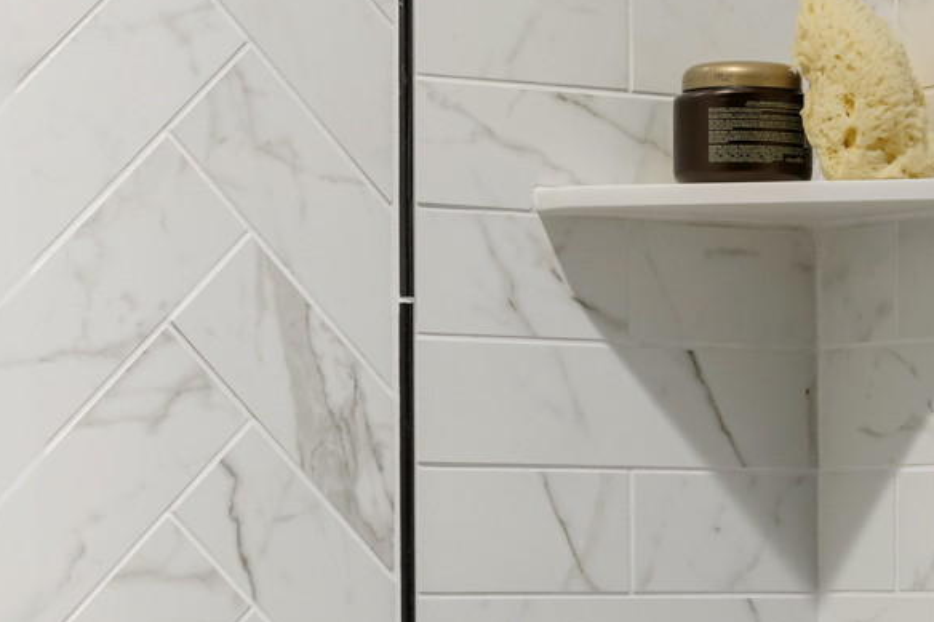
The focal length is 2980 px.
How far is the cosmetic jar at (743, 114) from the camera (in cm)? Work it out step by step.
Endpoints: (673, 145), (810, 145)
Real size ≈ 9.0 cm
Size in pixels = 810 - 673 = 137 px
Distance = focal length * real size / size in pixels = 2980 * 9.0 / 137 = 195.8 cm
